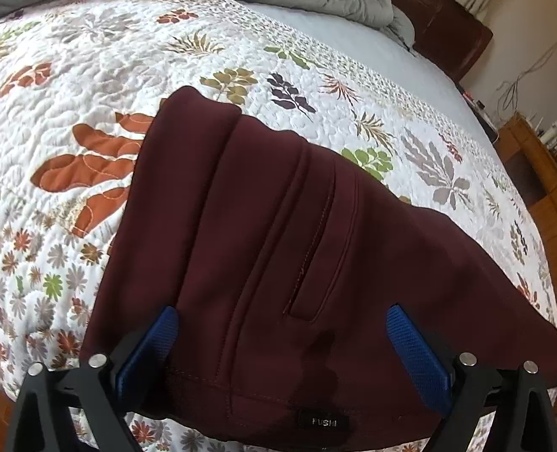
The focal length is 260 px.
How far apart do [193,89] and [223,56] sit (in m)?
0.21

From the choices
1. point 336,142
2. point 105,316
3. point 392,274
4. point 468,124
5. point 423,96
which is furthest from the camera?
point 468,124

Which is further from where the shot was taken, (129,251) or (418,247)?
(418,247)

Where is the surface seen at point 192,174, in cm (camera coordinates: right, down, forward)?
(-4.0, -2.4, 11.6)

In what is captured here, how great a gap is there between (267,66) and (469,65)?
6.201 ft

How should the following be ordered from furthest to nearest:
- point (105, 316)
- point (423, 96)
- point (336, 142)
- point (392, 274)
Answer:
point (423, 96) → point (336, 142) → point (392, 274) → point (105, 316)

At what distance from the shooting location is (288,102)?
11.24 inches

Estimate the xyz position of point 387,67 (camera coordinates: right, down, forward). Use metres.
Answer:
(0.327, -0.484, 0.636)

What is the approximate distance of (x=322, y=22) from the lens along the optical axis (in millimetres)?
658

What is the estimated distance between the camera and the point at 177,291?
107 mm

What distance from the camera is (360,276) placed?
0.15 metres

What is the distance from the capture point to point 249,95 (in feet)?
0.84

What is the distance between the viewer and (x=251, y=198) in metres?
0.12

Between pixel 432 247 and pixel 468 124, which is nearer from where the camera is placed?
pixel 432 247

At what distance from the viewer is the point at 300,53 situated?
427 mm

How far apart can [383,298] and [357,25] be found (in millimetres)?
1143

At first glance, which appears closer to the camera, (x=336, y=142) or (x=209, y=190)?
(x=209, y=190)

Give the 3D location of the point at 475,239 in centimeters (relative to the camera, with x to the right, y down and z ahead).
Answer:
(28.4, 1.8, 29.9)

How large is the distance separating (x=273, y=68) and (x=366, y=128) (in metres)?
0.16

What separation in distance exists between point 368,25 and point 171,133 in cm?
125.5

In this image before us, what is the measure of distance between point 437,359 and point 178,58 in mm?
343

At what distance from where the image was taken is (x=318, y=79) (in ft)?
1.22

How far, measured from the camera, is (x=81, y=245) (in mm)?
114
